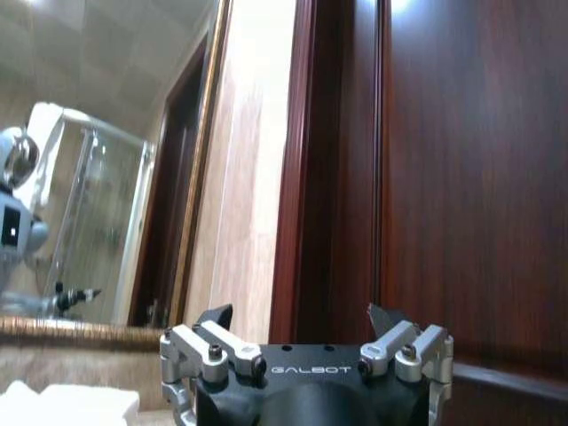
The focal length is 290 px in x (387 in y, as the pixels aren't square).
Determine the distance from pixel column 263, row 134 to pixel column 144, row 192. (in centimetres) 133.0 centimetres
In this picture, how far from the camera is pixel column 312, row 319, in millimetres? 596 millimetres
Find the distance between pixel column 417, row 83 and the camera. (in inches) 22.0 inches
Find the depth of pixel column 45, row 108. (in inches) 66.1 inches
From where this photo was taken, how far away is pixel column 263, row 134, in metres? 0.846 metres
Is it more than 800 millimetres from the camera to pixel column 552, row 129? Nope
